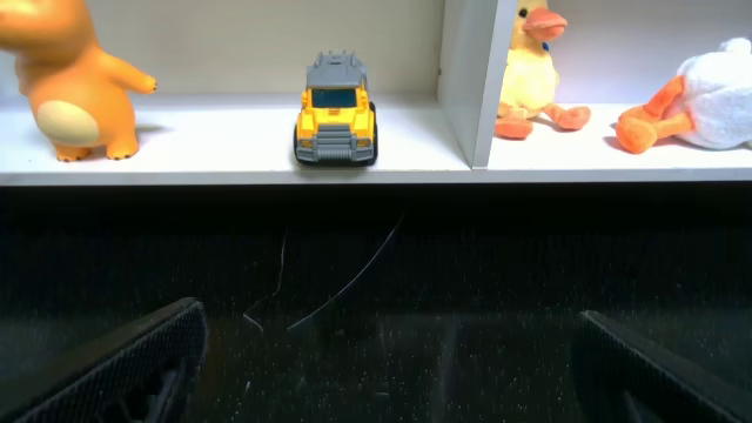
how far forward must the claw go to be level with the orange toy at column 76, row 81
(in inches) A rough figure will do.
Estimated 8 in.

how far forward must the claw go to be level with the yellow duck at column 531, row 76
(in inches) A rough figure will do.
Estimated 12 in.

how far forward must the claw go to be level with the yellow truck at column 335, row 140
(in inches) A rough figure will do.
Estimated 7 in.

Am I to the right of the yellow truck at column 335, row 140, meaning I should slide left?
yes

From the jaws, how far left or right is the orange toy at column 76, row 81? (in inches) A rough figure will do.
My estimate is 9 in left.

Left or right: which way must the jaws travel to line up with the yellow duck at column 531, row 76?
Right, I think.

